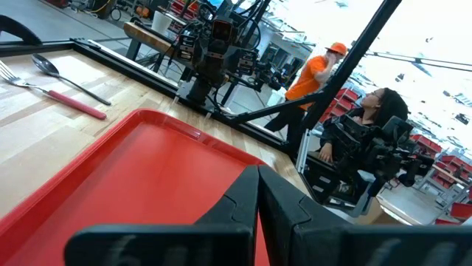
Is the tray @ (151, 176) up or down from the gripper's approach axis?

down

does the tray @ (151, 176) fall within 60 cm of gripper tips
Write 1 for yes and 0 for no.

1

